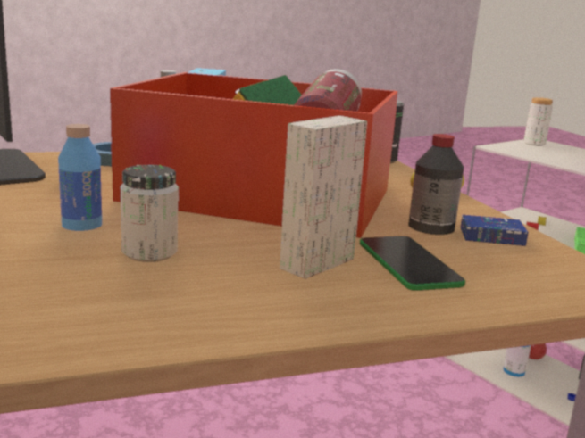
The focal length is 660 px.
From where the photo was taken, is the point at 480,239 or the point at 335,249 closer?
the point at 335,249

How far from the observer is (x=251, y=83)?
1147mm

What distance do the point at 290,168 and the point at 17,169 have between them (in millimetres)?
581

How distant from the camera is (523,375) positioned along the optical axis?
2.173 m

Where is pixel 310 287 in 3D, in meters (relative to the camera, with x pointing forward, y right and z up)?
(0.745, 0.020, -0.077)

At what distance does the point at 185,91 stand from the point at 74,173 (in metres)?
0.386

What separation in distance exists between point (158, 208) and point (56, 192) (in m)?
0.343

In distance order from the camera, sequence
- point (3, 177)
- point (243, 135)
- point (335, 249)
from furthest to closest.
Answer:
point (3, 177)
point (243, 135)
point (335, 249)

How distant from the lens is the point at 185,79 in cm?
117.3

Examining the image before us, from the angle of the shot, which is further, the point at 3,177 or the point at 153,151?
the point at 3,177

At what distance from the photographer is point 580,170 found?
71.18 inches

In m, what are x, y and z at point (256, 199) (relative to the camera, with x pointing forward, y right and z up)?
(0.930, -0.050, 0.028)

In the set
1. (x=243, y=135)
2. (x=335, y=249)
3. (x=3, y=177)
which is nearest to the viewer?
(x=335, y=249)

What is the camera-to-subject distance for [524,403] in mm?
2034

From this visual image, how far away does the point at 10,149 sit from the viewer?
1.231 metres

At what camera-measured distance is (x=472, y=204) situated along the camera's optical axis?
1100mm

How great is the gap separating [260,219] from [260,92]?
0.644ft

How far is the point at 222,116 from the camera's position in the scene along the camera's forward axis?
35.74 inches

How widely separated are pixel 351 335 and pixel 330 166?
0.201m

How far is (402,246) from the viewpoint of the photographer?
34.10 inches

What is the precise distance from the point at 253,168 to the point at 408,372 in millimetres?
1431

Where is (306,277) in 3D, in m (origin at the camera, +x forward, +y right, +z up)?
(0.766, 0.016, -0.068)
